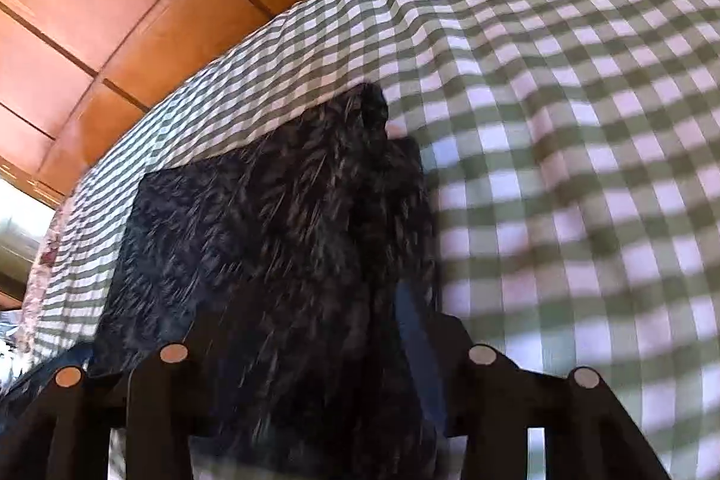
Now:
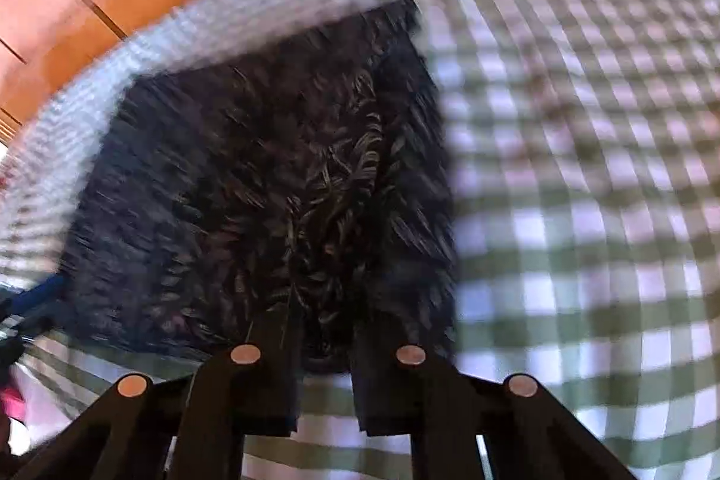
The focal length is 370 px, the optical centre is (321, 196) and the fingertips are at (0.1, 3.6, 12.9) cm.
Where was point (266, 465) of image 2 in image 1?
out of view
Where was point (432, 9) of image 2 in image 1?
[424, 64]
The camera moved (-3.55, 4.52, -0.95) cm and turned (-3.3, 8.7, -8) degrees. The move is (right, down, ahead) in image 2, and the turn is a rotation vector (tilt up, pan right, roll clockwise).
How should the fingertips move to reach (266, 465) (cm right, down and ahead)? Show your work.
Same point in image 1: out of view, so can't triangulate
Estimated depth: about 13.8 cm
Right of the camera: about -2.6 cm
Down from the camera: about 12.7 cm
Offset = (right, down, depth) - fingertips = (-2.6, 12.7, 13.8) - (0.1, 3.6, 12.9) = (-2.7, 9.1, 0.9) cm
Between the fingers? no
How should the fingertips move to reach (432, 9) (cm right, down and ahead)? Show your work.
Same point in image 1: (424, 64)
Lens distortion: too large to triangulate
Estimated depth: about 23.8 cm
Right of the camera: about 8.2 cm
Down from the camera: about -13.8 cm
Offset = (right, down, depth) - fingertips = (8.2, -13.8, 23.8) - (0.1, 3.6, 12.9) = (8.1, -17.4, 10.9) cm
Between the fingers? no
